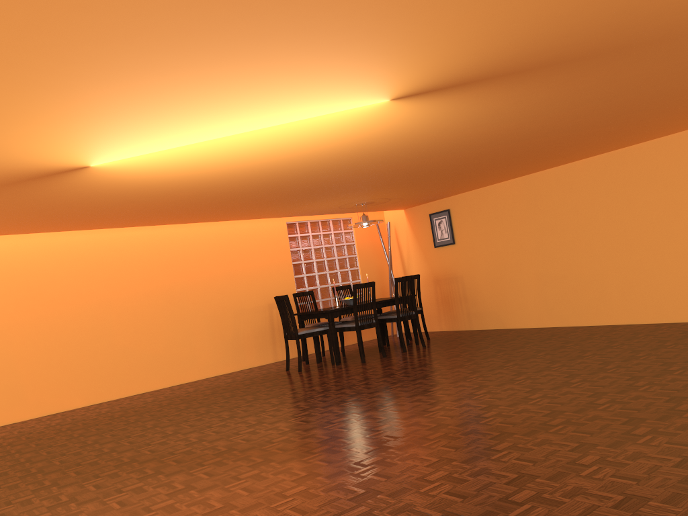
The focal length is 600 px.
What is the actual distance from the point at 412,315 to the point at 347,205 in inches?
58.6

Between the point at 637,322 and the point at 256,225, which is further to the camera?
the point at 256,225

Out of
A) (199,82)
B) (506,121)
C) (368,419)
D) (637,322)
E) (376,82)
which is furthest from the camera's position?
(637,322)

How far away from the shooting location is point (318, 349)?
21.7 ft

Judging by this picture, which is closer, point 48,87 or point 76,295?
point 48,87

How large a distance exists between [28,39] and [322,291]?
6.17 metres

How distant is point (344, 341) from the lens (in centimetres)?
794

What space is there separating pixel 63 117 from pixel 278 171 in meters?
1.97

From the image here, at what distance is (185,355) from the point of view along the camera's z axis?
6633mm

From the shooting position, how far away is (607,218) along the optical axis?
5971 millimetres

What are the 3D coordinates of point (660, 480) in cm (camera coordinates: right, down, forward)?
(108, 76, 204)

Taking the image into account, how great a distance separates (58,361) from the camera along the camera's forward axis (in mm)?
5866

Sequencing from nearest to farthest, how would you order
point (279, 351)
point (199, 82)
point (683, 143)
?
point (199, 82)
point (683, 143)
point (279, 351)

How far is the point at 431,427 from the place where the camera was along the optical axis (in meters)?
3.17

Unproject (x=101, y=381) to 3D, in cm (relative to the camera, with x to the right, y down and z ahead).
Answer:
(-247, 126, 608)

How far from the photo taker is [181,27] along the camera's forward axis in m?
1.91

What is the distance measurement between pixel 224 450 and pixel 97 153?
1774 millimetres

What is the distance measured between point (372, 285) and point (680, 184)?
3014 mm

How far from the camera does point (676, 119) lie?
4722 mm

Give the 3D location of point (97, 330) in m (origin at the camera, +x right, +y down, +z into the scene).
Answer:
(-2.54, 0.74, 6.12)

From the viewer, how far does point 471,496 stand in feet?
7.05

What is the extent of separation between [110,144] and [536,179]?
4840 millimetres

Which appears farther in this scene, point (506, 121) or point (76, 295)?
point (76, 295)
